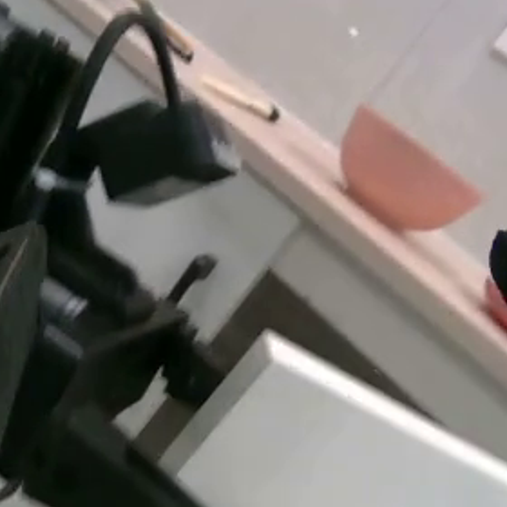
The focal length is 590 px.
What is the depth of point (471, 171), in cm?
94.2
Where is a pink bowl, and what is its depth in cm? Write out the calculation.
Location: (410, 171)
Opposite edges: (343, 138), (450, 222)
Size in the image = √((450 − 343)² + (222 − 138)²) = 136 px
Real size ≈ 12.3 cm
Distance from the camera = focal length × real size ÷ size in the image = 590 × 12.3 ÷ 136 = 53.4 cm
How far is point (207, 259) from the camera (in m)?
0.50
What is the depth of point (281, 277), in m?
0.47
